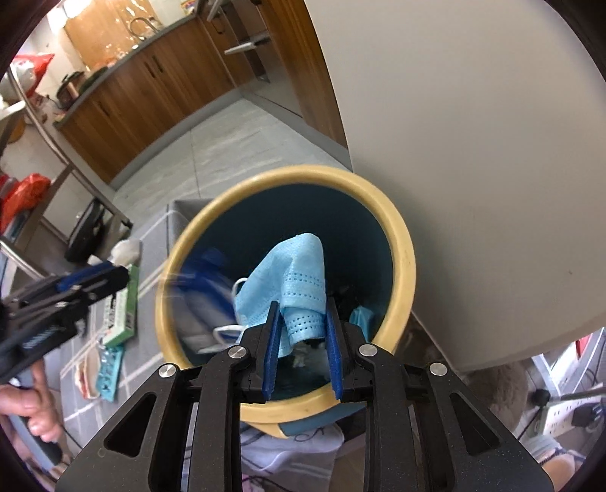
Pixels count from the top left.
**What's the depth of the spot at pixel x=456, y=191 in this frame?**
approximately 5.3 in

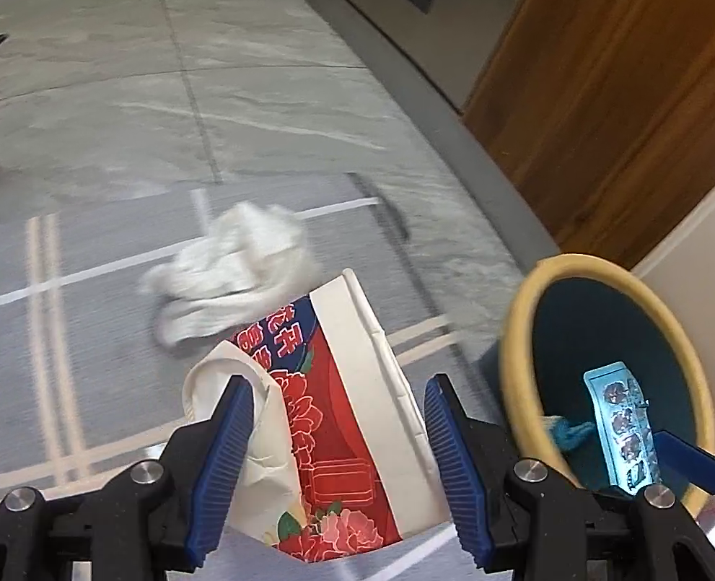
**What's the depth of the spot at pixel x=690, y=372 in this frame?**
approximately 13.4 in

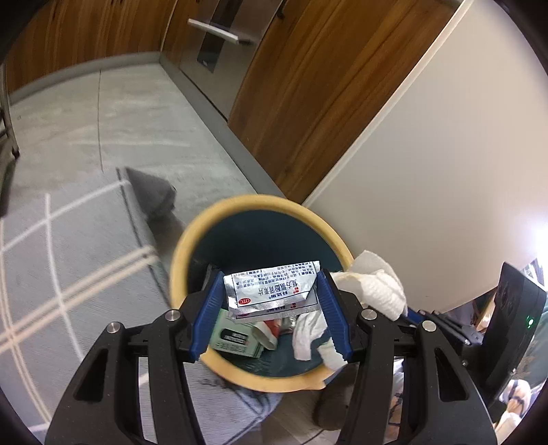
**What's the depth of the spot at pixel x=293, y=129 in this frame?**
approximately 18.4 in

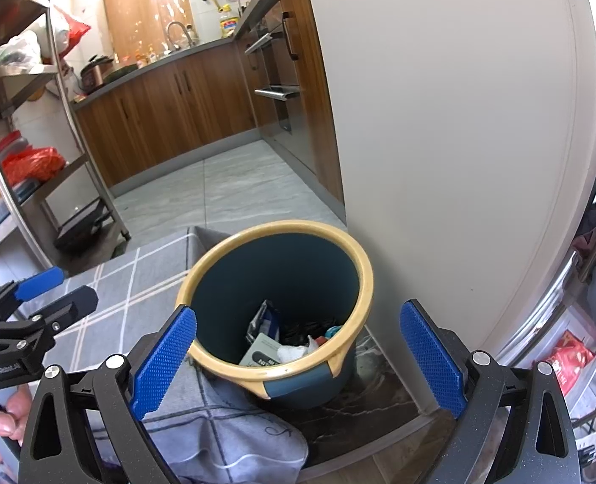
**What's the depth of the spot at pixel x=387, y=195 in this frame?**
approximately 10.5 in

